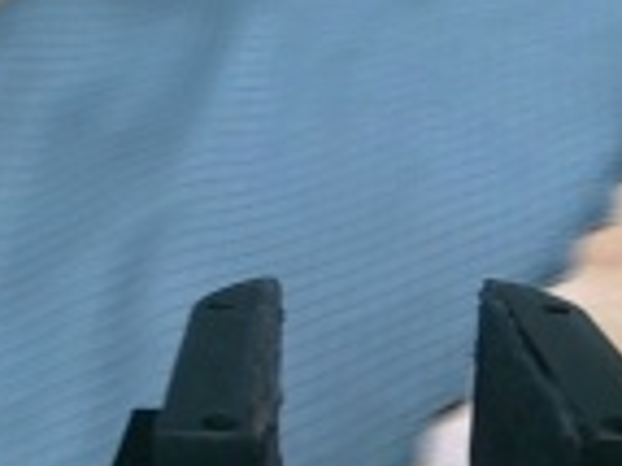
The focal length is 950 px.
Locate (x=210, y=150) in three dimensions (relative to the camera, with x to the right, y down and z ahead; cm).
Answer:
(-1.8, -1.4, 17.0)

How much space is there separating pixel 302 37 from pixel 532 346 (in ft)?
0.383

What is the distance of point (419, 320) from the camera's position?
5.75 inches

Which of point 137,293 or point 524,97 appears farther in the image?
point 524,97

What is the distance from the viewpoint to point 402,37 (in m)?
0.186

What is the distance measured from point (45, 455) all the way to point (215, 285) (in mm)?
37

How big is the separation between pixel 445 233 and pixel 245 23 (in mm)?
64

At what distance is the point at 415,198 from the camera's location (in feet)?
0.529

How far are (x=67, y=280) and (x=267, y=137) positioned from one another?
44 millimetres

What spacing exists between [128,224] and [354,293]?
0.133 ft

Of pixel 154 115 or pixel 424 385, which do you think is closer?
pixel 424 385

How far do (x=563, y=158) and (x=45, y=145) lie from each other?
92mm

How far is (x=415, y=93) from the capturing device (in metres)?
0.177

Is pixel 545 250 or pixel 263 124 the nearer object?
pixel 545 250

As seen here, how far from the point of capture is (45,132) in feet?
0.573

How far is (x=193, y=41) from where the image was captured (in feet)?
0.619

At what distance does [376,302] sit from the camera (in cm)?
14.8

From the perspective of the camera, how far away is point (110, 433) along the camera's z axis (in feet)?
0.446

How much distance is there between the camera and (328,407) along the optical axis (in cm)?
13.7

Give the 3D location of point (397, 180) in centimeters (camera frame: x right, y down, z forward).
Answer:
(1.5, -0.9, 16.4)

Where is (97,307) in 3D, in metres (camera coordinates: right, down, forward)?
(-0.034, 0.012, 0.150)
